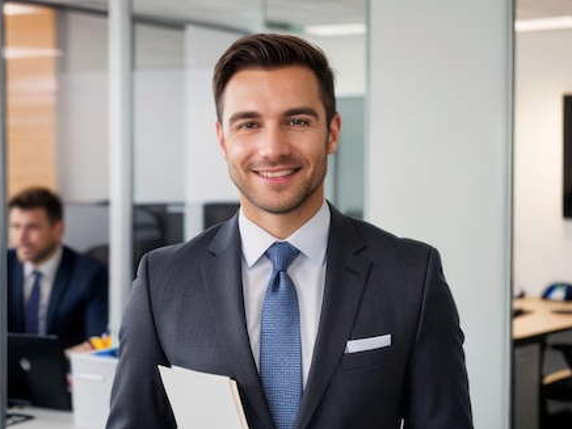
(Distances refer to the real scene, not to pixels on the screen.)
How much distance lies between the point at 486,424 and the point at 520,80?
5.03 metres

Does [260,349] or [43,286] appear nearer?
[260,349]

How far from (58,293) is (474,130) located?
2.31 m

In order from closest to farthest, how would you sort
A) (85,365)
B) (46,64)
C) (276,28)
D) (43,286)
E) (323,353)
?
(323,353) < (85,365) < (276,28) < (43,286) < (46,64)

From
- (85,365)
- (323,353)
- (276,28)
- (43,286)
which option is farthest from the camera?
(43,286)

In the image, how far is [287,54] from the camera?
1758mm

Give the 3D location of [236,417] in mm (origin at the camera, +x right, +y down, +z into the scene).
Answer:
(-76, 314, 1655)

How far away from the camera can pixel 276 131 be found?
1.71 meters

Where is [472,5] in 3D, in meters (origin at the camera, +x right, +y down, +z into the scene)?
(0.65, -0.72, 3.68)

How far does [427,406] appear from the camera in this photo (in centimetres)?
181

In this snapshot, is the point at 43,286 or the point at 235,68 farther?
the point at 43,286

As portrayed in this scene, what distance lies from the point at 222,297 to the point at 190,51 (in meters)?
3.24

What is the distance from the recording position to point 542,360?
18.2ft

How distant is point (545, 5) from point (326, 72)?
3.33 meters

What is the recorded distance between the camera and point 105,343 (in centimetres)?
393

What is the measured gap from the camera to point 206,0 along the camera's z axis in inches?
187

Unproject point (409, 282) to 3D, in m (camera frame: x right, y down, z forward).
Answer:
(0.22, 0.12, 1.85)

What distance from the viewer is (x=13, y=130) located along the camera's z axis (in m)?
7.58

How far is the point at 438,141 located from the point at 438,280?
1931mm

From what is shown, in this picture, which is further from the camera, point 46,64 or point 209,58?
point 46,64

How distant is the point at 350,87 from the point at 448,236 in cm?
71

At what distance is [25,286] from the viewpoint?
522 cm

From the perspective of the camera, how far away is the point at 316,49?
5.95 feet
